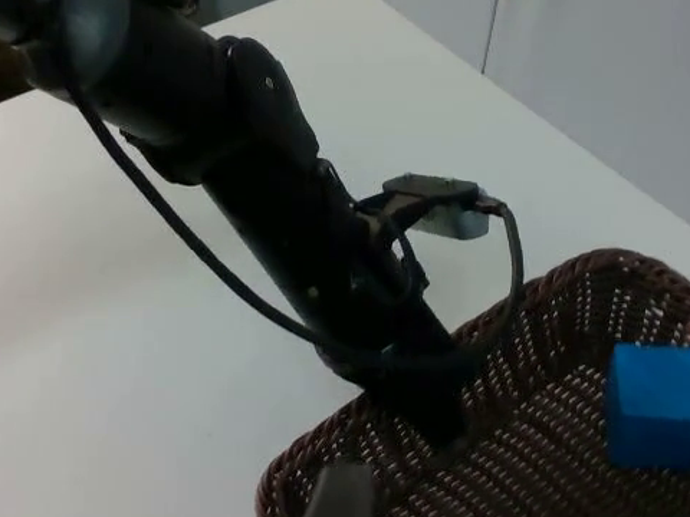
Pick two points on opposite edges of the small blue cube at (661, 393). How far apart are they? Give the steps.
Actual size ≈ 7.6 cm
Edges: (658, 467), (664, 347)
Size in the image = √((664 - 658)² + (467 - 347)²) = 120 px
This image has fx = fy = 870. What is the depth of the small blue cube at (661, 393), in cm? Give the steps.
Distance = focal length · actual size / size in the image = 870 · 7.6 / 120 = 55.1 cm
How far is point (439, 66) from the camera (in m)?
0.842
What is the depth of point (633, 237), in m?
0.706
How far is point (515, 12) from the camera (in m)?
0.761
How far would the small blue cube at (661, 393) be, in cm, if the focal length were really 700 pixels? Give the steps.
Distance = focal length · actual size / size in the image = 700 · 7.6 / 120 = 44.3 cm
